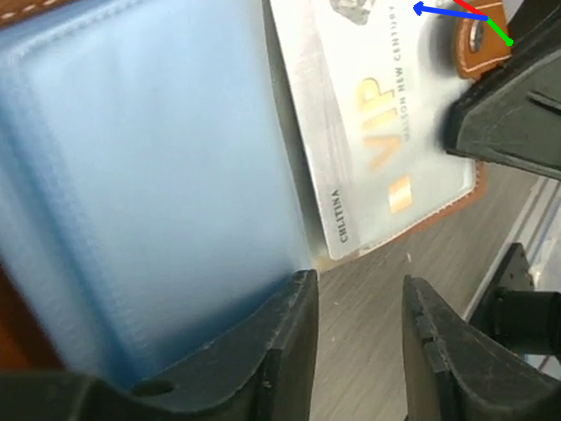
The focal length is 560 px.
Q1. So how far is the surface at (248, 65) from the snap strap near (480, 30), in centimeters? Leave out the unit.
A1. 7.7

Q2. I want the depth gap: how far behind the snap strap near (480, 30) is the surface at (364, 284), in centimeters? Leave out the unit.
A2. 24.8

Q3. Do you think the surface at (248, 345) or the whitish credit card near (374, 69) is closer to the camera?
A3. surface at (248, 345)

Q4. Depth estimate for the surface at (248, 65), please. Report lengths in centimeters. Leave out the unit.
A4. 11.6

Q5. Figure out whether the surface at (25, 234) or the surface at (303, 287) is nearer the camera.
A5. surface at (25, 234)

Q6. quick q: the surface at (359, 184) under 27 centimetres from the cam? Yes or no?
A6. yes

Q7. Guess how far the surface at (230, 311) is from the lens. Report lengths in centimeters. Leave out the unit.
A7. 12.5

